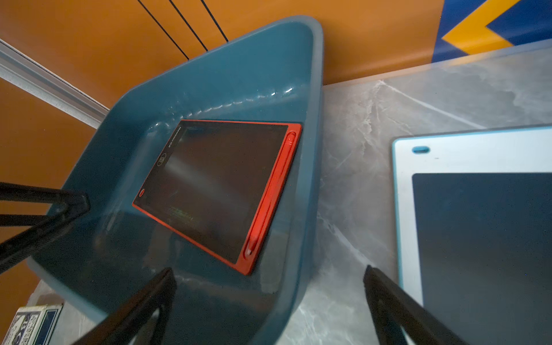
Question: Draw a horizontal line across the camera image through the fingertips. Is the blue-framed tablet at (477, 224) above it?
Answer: yes

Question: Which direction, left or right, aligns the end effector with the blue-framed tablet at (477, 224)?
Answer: right

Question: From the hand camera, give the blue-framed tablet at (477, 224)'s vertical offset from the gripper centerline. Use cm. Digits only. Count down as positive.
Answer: -0.7

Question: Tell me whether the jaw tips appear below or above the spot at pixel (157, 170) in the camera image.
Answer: below

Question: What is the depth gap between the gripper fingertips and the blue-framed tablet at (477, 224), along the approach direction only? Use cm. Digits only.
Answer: 2.9

